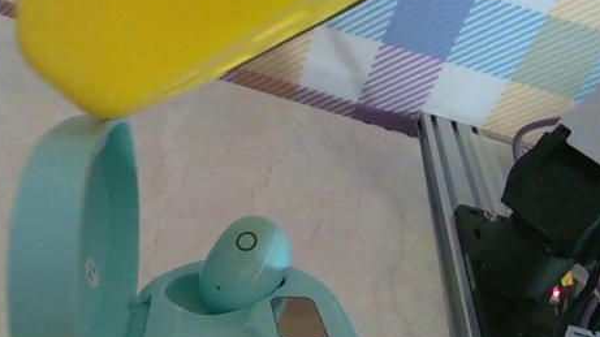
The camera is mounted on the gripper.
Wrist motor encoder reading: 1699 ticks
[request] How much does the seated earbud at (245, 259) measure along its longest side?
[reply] Somewhere around 0.02 metres.
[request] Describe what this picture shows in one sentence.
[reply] An open teal case holding an earbud sits on a pale surface, with a yellow piece above it, a checkered pattern behind and black equipment beside a metal rail on the right.
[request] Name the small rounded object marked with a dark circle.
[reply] a teal earbud
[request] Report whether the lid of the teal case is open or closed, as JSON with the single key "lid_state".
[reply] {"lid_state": "open"}
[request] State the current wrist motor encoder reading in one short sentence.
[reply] The wrist motor encoder reads 1699 ticks.
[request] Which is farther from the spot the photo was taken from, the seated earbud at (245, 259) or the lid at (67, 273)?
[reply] The seated earbud is the farther one.
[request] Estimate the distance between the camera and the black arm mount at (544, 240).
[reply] Its depth is about 0.40 metres.
